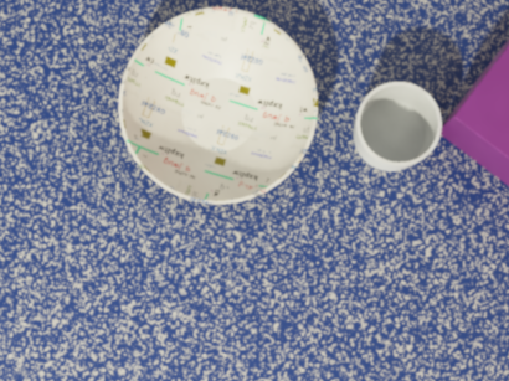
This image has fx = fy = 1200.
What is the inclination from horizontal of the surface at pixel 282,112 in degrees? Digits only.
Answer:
38
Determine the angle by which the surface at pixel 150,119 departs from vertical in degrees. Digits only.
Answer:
49
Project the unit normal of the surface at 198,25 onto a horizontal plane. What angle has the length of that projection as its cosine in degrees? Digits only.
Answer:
35
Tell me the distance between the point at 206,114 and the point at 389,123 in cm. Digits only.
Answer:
15
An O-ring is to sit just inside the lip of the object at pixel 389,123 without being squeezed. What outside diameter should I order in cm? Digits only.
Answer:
6
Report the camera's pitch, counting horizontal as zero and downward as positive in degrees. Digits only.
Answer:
84
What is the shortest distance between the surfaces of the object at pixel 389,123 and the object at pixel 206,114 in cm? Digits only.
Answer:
3
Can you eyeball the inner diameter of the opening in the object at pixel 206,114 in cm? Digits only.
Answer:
15
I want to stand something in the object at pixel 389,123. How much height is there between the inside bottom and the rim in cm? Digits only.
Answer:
5
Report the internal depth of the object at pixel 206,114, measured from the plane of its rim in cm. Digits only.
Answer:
5
